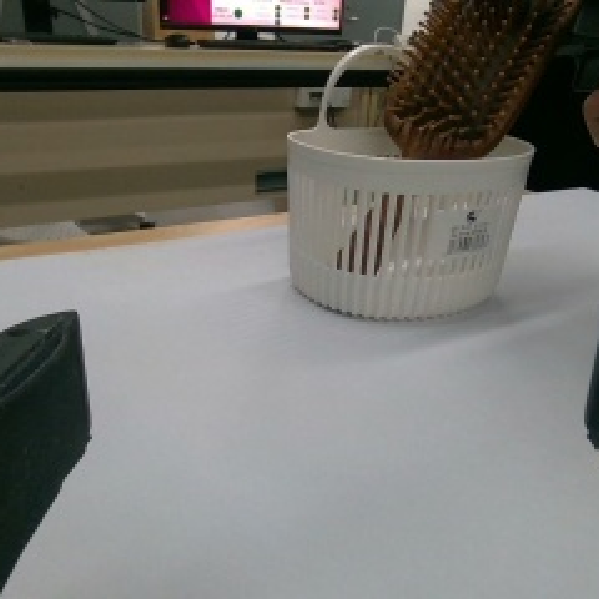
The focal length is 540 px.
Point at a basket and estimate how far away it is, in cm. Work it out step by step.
Location: (400, 223)
Edges: (287, 158), (513, 219)
Apparent span = √((513 - 287)² + (219 - 158)²) = 234 px
True span ≈ 14.6 cm
Depth = focal length × true span / apparent span = 540 × 14.6 / 234 = 33.7 cm
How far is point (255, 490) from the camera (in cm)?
21.2
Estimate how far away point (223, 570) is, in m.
0.18
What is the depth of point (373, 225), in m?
0.31
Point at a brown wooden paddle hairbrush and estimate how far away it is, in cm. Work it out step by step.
Location: (465, 76)
Edges: (413, 35), (526, 98)
Apparent span = √((526 - 413)² + (98 - 35)²) = 129 px
True span ≈ 8.3 cm
Depth = focal length × true span / apparent span = 540 × 8.3 / 129 = 34.7 cm
